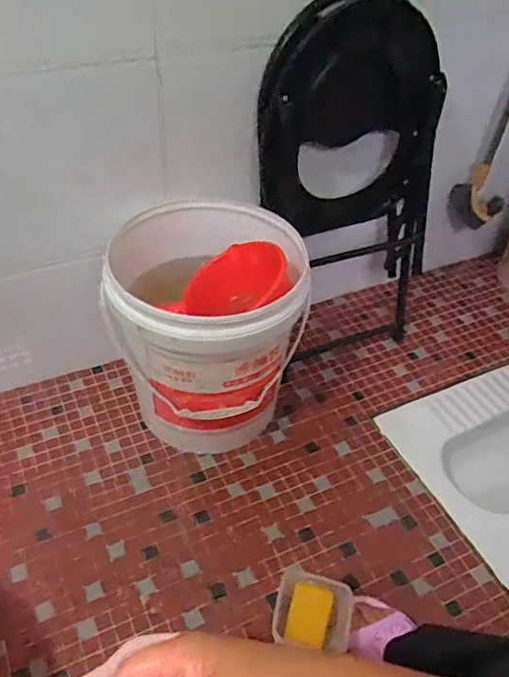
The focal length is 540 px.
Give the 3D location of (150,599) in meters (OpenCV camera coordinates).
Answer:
(-0.157, 0.395, 0.782)

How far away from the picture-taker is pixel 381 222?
1143 mm

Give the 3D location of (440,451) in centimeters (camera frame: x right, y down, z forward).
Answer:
(35.3, 21.7, 103.0)

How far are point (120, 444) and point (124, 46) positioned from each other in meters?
0.637

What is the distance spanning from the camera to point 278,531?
883 mm

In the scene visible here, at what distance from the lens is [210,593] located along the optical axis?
802 mm

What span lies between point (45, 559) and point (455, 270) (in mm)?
1085

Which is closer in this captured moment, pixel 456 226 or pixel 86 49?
pixel 86 49

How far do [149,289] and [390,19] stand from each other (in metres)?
0.586

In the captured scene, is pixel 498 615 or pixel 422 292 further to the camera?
pixel 422 292

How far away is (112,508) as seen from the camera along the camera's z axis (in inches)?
34.65

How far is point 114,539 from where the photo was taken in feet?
2.771

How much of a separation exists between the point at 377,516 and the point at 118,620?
0.453 metres

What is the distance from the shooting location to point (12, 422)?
994mm

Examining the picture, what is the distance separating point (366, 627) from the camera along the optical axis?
2.408 feet

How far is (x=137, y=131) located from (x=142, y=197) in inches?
4.31

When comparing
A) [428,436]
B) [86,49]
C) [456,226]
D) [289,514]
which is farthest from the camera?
[456,226]

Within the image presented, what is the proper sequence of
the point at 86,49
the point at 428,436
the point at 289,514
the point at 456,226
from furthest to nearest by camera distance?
1. the point at 456,226
2. the point at 428,436
3. the point at 289,514
4. the point at 86,49

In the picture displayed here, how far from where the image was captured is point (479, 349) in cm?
122.3

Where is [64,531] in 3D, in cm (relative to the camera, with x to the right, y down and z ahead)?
(-31.2, 31.9, 85.7)

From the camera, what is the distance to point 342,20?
2.689ft

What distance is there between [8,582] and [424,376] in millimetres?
878

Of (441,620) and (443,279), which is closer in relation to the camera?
(441,620)
